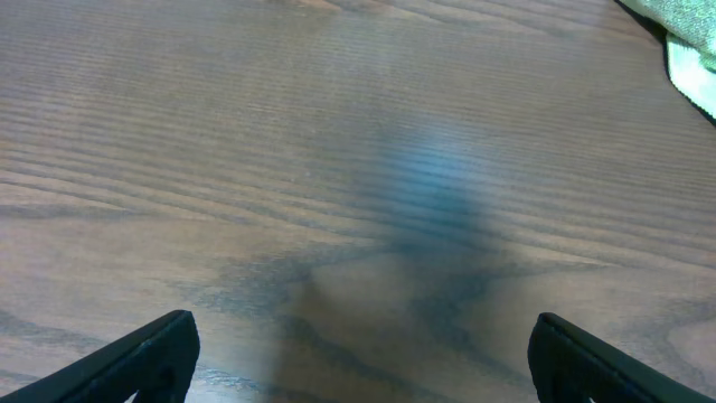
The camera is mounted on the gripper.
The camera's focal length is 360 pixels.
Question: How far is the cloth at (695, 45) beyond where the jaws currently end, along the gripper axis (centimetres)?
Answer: Still 21.4 cm.

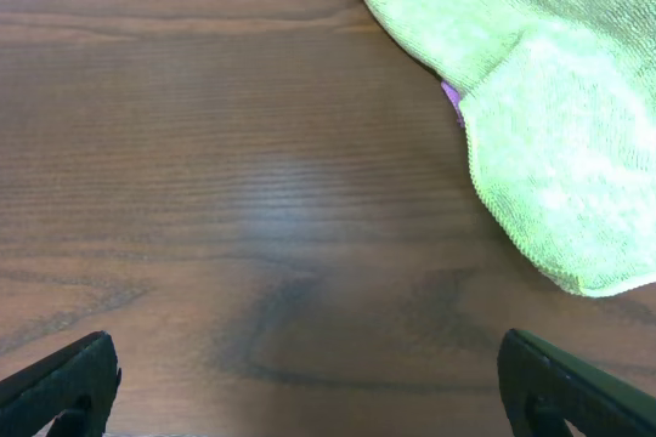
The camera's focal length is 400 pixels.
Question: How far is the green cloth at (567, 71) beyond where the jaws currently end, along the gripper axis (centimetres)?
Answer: Still 15.4 cm.

